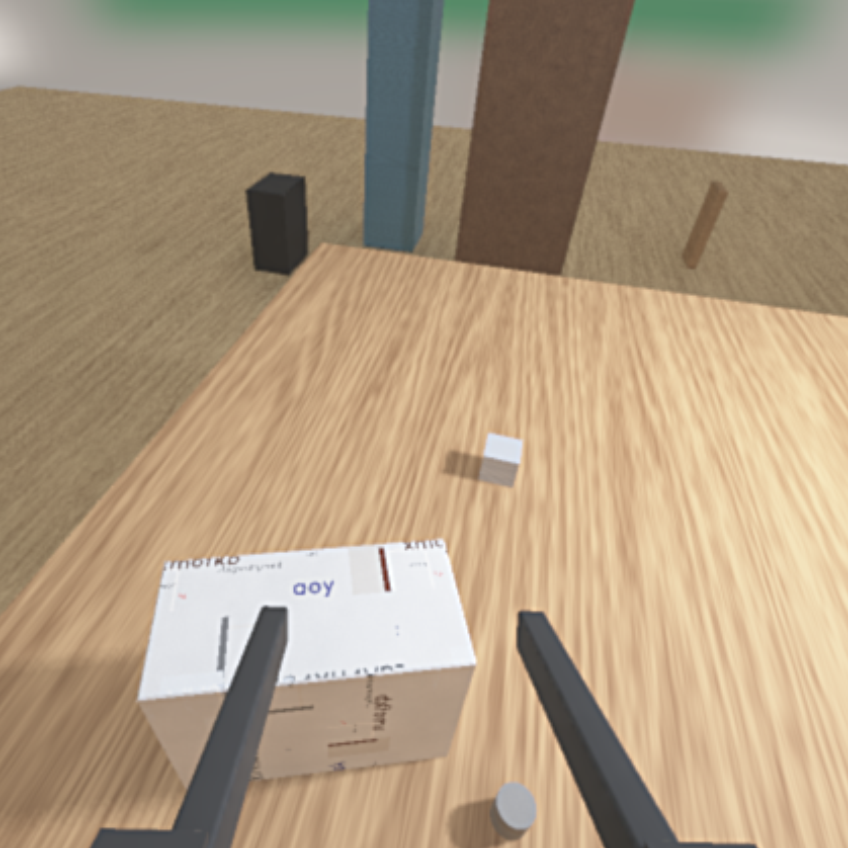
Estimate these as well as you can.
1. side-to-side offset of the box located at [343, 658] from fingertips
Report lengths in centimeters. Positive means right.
-2.1
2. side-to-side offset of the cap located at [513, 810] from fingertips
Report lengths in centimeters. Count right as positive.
5.1
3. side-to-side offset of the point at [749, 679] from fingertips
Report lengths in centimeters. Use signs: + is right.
19.8
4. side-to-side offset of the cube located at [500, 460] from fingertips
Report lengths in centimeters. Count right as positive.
8.1
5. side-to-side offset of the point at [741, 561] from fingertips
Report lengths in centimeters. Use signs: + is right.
23.3
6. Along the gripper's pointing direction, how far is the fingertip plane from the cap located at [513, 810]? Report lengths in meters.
0.046
